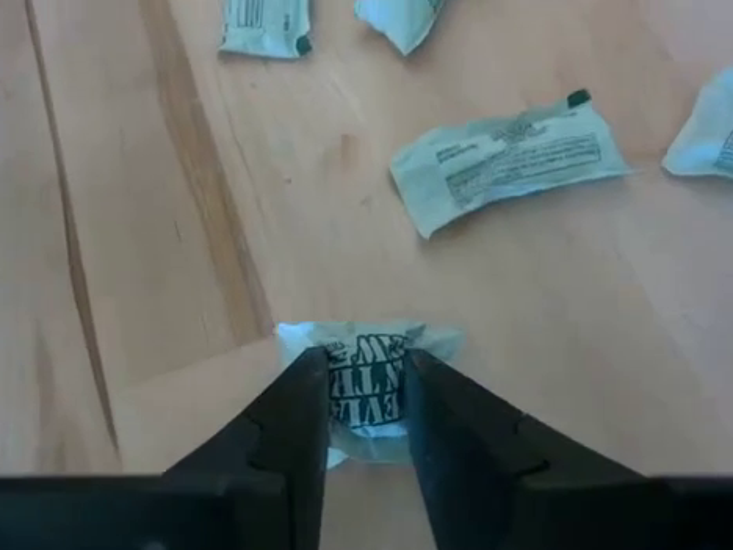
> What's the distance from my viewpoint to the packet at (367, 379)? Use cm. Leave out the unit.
10.4
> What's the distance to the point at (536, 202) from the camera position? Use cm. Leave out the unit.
13.6
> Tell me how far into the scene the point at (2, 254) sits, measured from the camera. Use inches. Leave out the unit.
5.0
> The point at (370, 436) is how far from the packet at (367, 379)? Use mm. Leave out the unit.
12
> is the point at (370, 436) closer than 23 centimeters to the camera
Yes
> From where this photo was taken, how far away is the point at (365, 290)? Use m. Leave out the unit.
0.127
